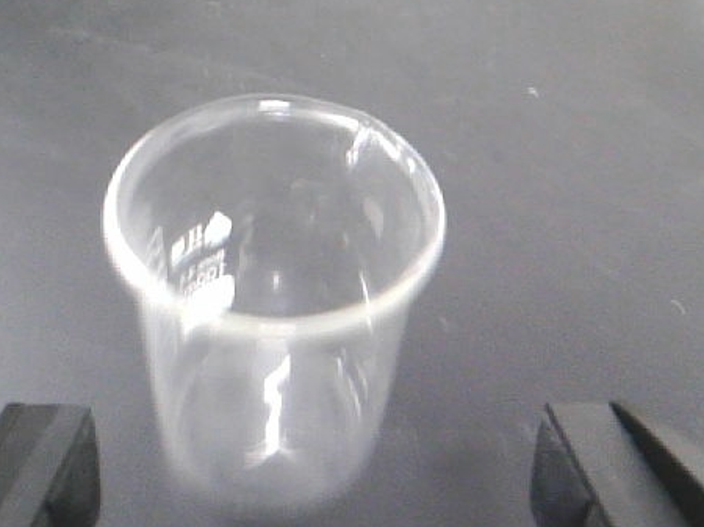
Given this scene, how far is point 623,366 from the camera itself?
0.688 ft

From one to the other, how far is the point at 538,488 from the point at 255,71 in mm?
200

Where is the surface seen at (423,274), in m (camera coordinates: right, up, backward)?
(0.013, -0.002, -0.138)

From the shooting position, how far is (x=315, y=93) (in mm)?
269

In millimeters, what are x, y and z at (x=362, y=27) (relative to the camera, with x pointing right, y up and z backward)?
(4, 91, -298)

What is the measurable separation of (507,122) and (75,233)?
147 mm

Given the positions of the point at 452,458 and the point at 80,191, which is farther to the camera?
the point at 80,191

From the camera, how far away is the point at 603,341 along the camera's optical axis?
8.47 inches

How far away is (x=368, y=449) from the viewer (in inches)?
7.34

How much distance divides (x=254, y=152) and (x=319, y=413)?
60 millimetres

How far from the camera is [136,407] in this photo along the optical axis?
0.610ft

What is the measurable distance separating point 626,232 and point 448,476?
0.105 metres

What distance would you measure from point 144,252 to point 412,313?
0.087 meters

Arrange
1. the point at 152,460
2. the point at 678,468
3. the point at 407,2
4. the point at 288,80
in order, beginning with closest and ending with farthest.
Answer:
the point at 678,468
the point at 152,460
the point at 288,80
the point at 407,2

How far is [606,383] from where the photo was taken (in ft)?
0.671

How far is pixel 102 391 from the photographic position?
18.8cm

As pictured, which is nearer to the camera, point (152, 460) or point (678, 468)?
point (678, 468)

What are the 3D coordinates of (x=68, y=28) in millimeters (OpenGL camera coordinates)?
(-104, 86, -280)

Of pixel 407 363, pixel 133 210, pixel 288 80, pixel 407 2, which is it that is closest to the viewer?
pixel 133 210

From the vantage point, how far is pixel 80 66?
0.266 m

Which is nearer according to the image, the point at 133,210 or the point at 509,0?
the point at 133,210

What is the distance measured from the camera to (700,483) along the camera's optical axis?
0.284ft

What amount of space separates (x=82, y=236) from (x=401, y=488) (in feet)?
0.368
